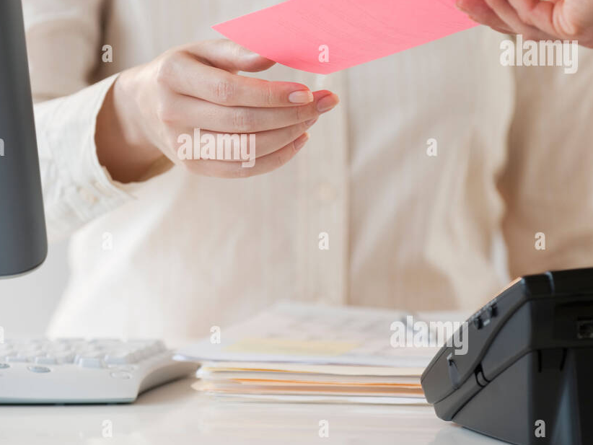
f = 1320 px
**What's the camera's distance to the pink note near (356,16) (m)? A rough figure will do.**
Roughly 0.88m from the viewpoint.

